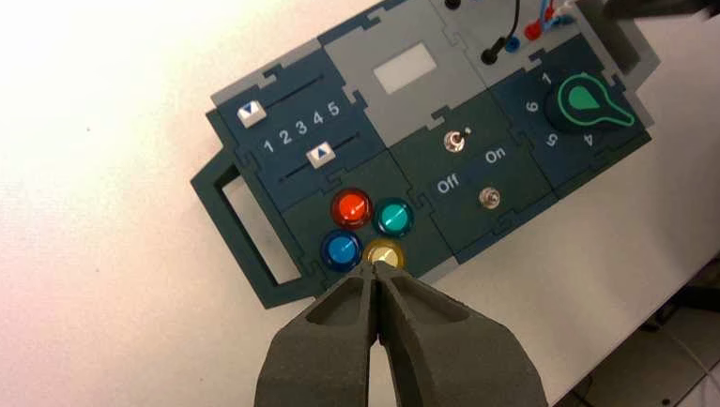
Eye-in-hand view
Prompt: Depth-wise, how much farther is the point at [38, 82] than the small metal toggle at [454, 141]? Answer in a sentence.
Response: It's 2.4 inches deeper.

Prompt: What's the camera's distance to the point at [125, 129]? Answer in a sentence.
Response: That's 15.5 inches.

